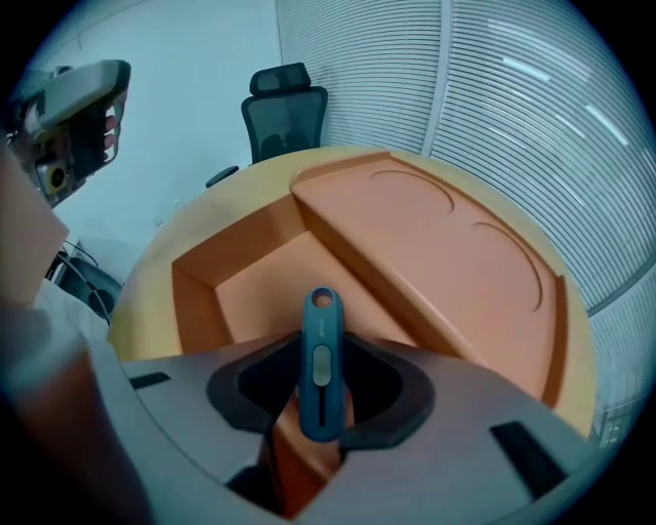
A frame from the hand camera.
<question>From the camera, how far is the spot at pixel column 306, row 381, in centimeters?</question>
<answer>8.3</answer>
<question>Camera distance of the spot at pixel column 199, row 290, in centimeters?</question>
<answer>12.4</answer>
<question>Are the camera and the spot at pixel column 260, row 267 separated by more than 7.4 centimetres? True or false?</question>
<answer>true</answer>
<question>How distant is the spot at pixel column 199, row 290 from the spot at pixel column 302, row 157, in centimeters?</question>
<answer>41.0</answer>
